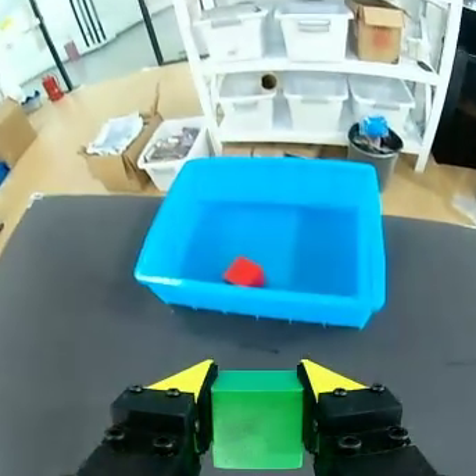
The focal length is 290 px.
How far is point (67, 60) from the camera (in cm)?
239.4
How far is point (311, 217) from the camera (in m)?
0.350
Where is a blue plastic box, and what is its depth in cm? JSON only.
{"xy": [303, 218], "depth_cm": 35.0}
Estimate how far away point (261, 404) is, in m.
0.091
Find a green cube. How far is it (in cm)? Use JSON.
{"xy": [256, 403], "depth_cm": 9.1}
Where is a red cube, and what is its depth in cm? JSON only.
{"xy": [244, 274], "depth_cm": 28.5}
